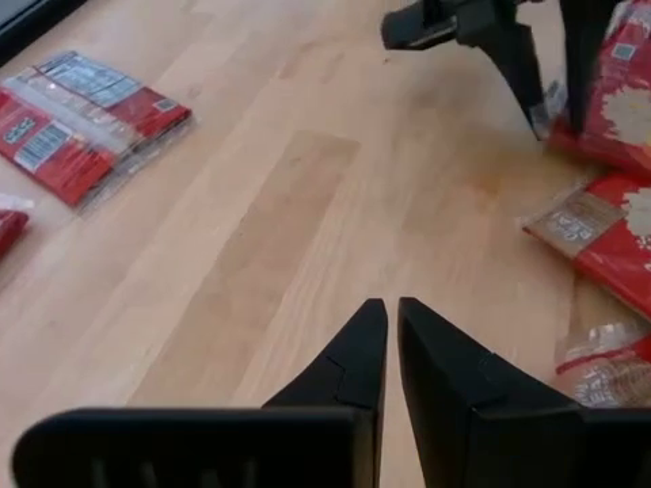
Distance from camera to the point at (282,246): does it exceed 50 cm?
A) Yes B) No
B
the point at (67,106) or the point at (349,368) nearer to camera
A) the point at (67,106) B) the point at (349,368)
B
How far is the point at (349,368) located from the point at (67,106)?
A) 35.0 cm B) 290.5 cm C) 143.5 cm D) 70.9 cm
A
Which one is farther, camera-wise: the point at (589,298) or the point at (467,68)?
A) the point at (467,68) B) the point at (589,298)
A
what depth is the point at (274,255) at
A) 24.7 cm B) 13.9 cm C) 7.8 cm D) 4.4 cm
A
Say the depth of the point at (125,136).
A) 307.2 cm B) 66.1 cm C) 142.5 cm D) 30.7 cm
D
